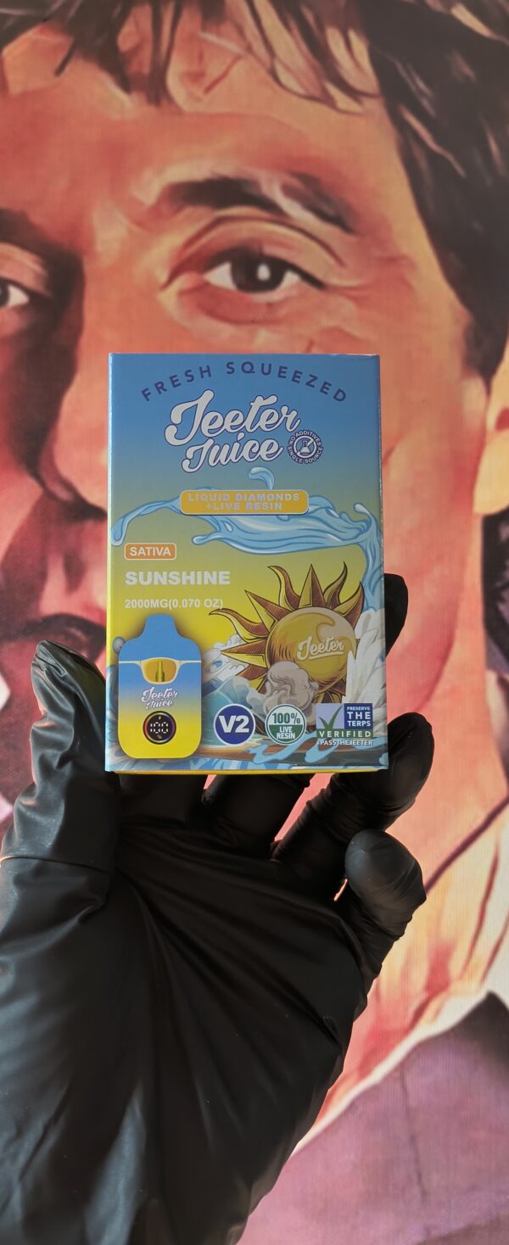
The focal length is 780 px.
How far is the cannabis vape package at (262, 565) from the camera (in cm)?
21.7
